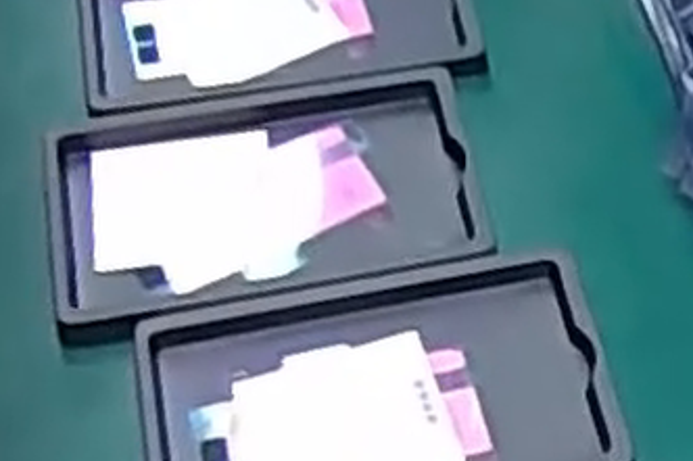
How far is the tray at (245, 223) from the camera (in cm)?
59.4
